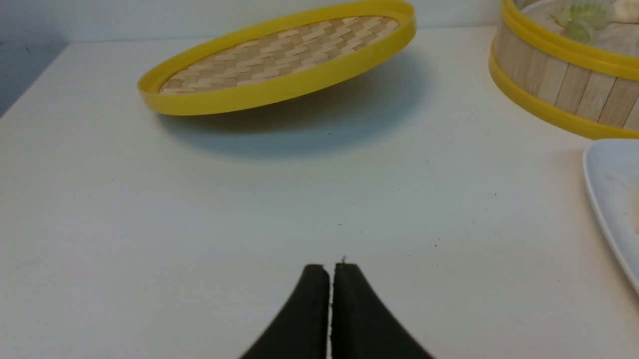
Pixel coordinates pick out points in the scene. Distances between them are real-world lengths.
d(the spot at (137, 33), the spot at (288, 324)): 0.561 m.
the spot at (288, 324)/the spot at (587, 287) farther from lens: The spot at (587, 287).
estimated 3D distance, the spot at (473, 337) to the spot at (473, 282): 0.036 m.
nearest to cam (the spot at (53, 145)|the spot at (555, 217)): The spot at (555, 217).
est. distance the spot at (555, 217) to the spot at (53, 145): 0.401 m.
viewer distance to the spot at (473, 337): 0.246 m.
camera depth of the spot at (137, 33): 0.554 m.
